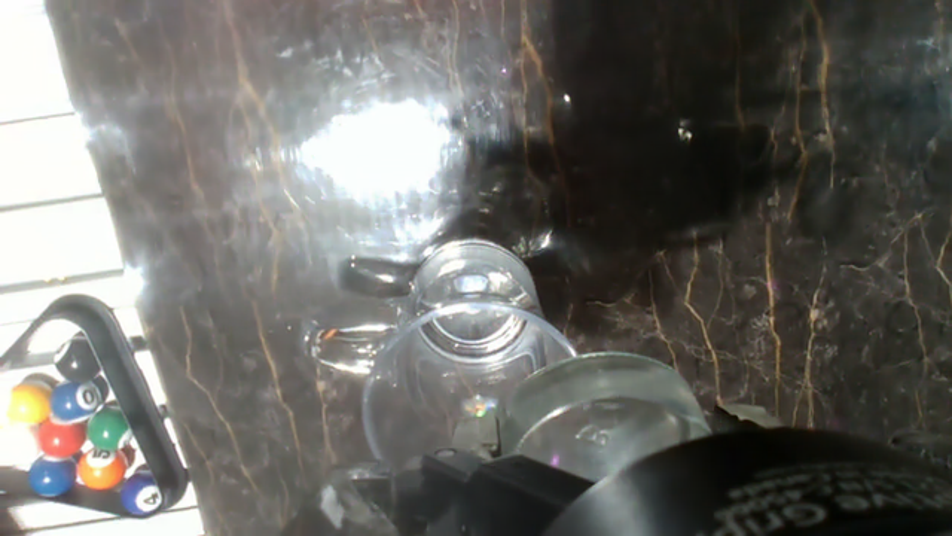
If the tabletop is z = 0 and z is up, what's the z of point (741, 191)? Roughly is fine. approximately 0.00 m
